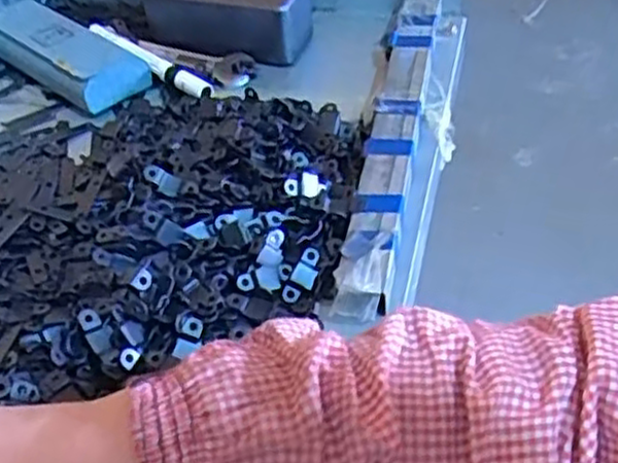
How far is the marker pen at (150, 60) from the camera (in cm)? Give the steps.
Edges: (90, 25), (211, 96)
Real size parallel to the image plane ≈ 11.0 cm
Size in the image = √((211 − 90)² + (96 − 25)²) = 140 px
Focal length ≈ 770 px
Depth = focal length × real size / size in the image = 770 × 11.0 / 140 = 60.5 cm
